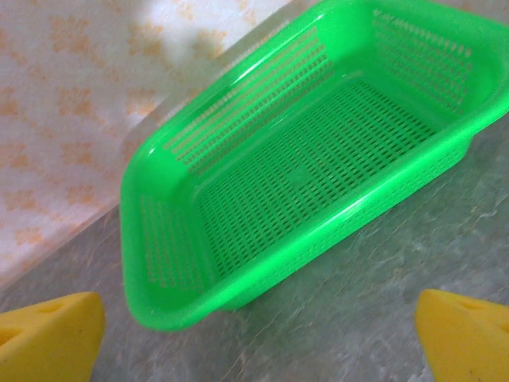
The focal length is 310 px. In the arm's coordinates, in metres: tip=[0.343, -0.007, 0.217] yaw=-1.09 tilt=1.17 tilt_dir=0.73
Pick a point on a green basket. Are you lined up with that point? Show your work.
Green basket: at (368, 95)
Where the gripper would land, going straight down: (396, 373)
Error right in the image ≈ 0.046 m, after correcting for the viewing angle (in raw pixels, the point is left of the landing spot)
Error up in the image ≈ 0.292 m
Image right, in the arm's axes = (cos(yaw), sin(yaw)) = (cos(-1.09), sin(-1.09)) = (0.462, -0.887)
Image up, in the arm's axes = (-sin(yaw), cos(yaw)) = (0.887, 0.462)
Move = error right * image right + error up * image up = 0.046 * (0.462, -0.887) + 0.292 * (0.887, 0.462) = (0.280, 0.094) m
Goal = tip + move = (0.343, -0.007) + (0.280, 0.094) = (0.623, 0.087) m
Length of the move = sqrt(0.280^2 + 0.094^2) = 0.295 m
Lined up (within 0.02 m)? 0.295 >= 0.02, so no
